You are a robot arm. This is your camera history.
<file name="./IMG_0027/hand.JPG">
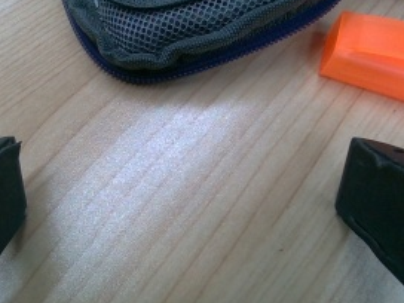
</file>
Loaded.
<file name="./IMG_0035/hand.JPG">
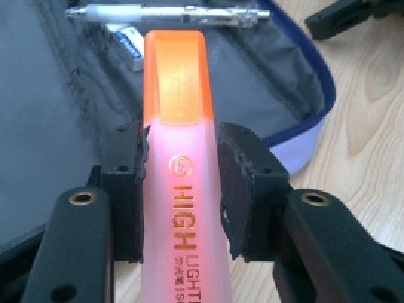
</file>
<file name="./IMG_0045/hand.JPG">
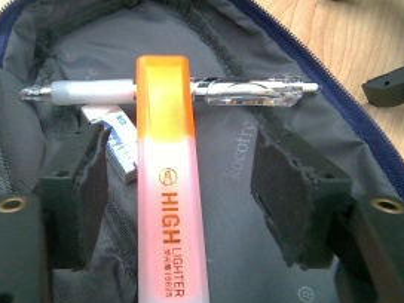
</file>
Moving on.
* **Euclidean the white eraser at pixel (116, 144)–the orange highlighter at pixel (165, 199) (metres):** 0.040
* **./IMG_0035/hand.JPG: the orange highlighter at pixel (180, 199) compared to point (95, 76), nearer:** orange highlighter at pixel (180, 199)
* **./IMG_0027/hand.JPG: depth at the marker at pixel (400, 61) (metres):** 0.111
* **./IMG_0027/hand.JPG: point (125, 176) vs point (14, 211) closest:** point (14, 211)
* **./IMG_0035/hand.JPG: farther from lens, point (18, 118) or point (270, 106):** point (270, 106)
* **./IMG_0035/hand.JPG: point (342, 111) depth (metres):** 0.242
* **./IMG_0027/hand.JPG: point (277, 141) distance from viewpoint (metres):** 0.109
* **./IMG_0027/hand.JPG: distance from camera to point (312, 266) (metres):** 0.095
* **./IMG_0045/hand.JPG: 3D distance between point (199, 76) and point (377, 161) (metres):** 0.095
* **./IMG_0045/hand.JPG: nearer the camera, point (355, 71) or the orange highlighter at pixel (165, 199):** orange highlighter at pixel (165, 199)
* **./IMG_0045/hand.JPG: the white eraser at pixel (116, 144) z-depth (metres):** 0.145
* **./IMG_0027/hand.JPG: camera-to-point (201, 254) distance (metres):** 0.092
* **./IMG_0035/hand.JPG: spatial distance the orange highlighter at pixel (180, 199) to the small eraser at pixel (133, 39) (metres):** 0.163
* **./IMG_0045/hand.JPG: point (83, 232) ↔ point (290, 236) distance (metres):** 0.054
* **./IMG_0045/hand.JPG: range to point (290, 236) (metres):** 0.088
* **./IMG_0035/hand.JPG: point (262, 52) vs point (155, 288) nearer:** point (155, 288)
